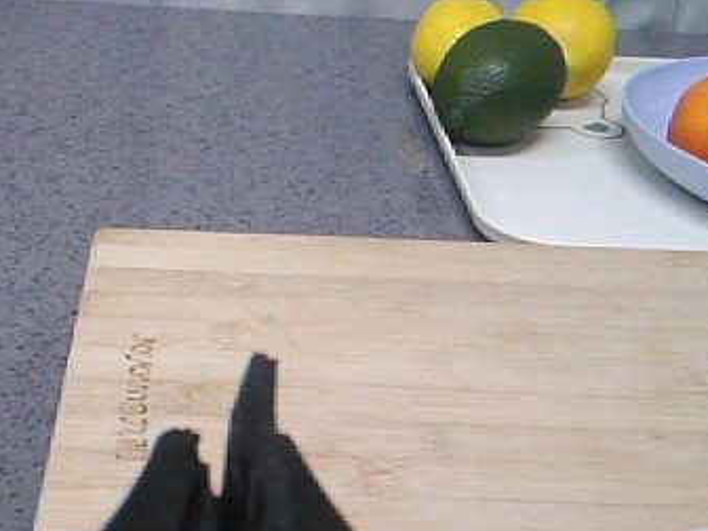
Prompt: How far does the camera sit from point (365,253)? A rough figure will do.
Response: 0.45 meters

Prompt: By how much does the camera's distance to point (633,319) exceed its distance to point (409,481)? A rough figure will do.
Response: 0.10 meters

Prompt: For my depth test, please say which of point (614,34) and point (696,355) is the farther object.
Response: Point (614,34)

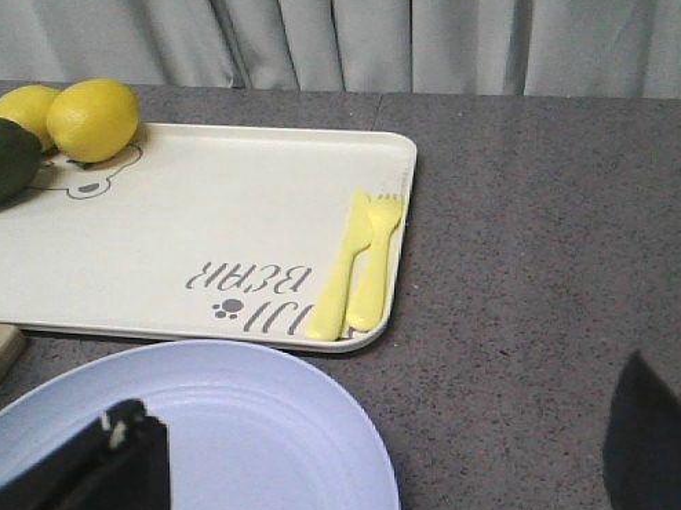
Prompt: How far does the camera sit from point (316,14)? A rough figure will do.
Response: 0.66 meters

Prompt: For my depth test, please say which of point (448,84) and point (450,419) is the farther object.
Response: Point (448,84)

